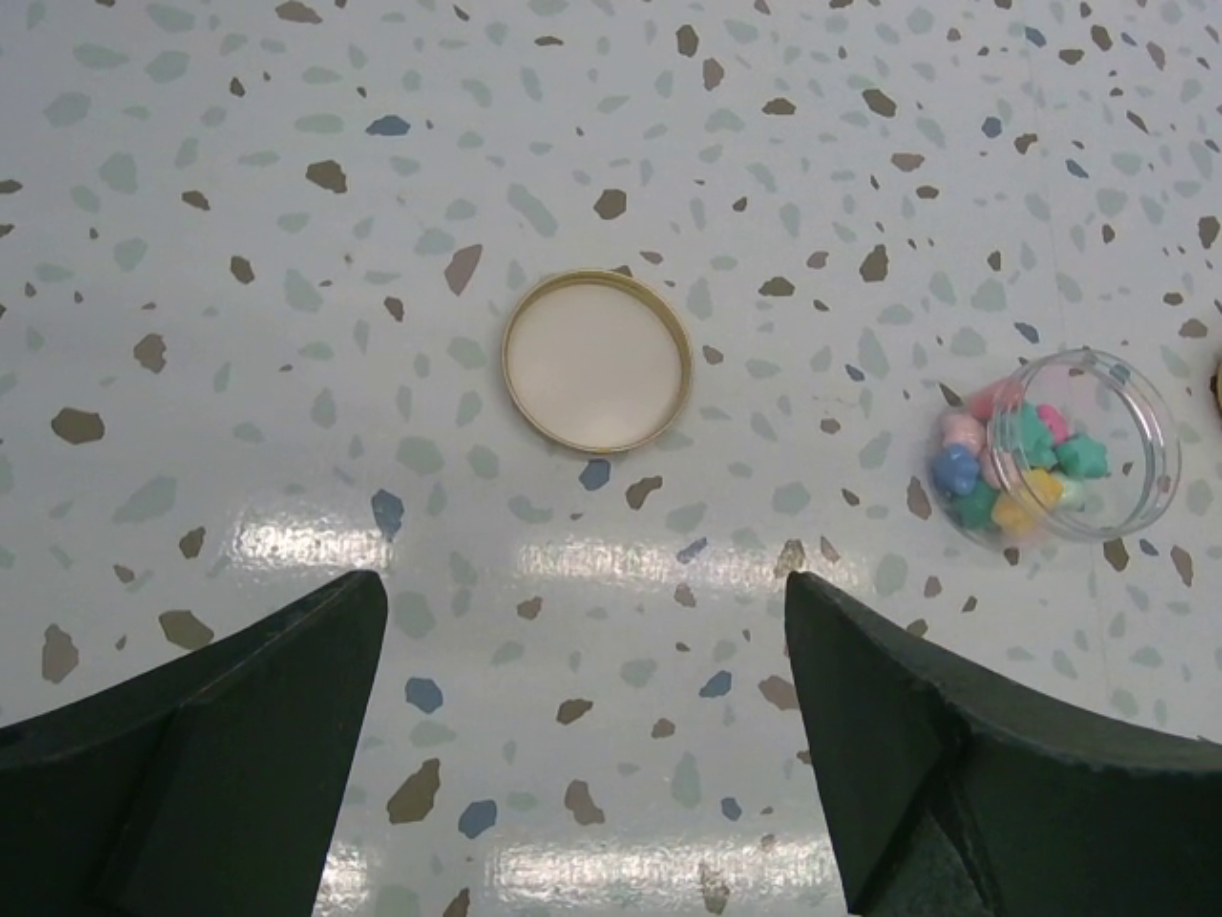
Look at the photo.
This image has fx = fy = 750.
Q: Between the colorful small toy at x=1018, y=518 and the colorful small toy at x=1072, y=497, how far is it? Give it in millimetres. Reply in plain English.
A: 46 mm
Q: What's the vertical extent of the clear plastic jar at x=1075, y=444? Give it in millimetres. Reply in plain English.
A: It stands 57 mm high.
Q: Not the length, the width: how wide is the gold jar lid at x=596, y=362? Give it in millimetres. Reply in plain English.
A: roughly 86 mm
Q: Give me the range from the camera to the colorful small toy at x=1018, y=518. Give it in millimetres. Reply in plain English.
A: The depth is 331 mm.
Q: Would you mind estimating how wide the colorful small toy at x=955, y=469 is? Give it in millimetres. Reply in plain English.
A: 21 mm
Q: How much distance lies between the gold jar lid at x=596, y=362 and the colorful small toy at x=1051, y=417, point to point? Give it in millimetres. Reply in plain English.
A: 221 mm
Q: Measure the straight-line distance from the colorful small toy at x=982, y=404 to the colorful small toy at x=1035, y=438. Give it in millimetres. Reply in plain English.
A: Best guess: 28 mm.
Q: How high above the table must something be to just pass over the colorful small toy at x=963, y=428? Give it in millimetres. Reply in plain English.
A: Its top is 19 mm up.
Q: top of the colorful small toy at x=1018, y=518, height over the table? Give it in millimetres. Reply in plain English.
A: Its top is 43 mm up.
